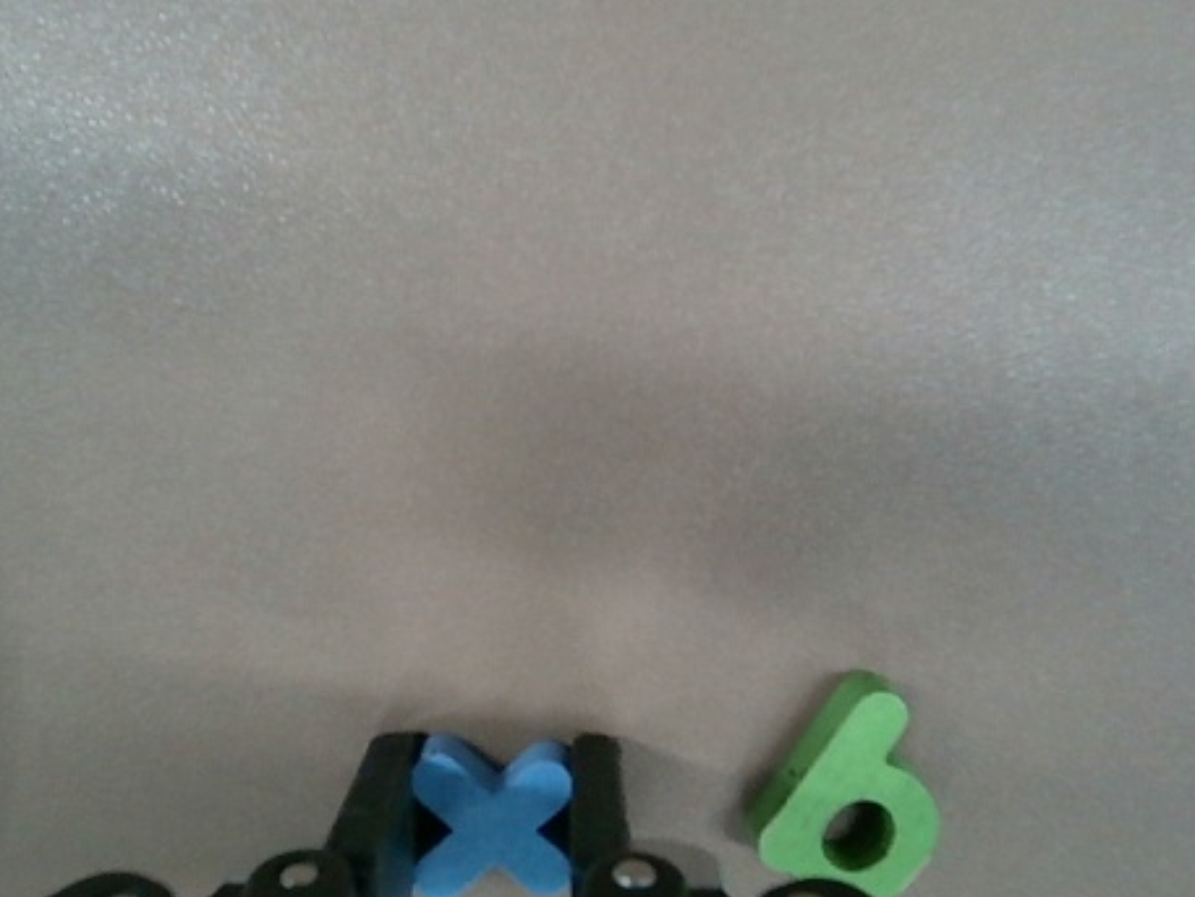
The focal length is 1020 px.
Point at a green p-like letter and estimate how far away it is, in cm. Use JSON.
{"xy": [845, 814], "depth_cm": 15.8}
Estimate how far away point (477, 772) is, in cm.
15.1
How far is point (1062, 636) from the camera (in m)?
0.15
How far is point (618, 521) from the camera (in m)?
0.15
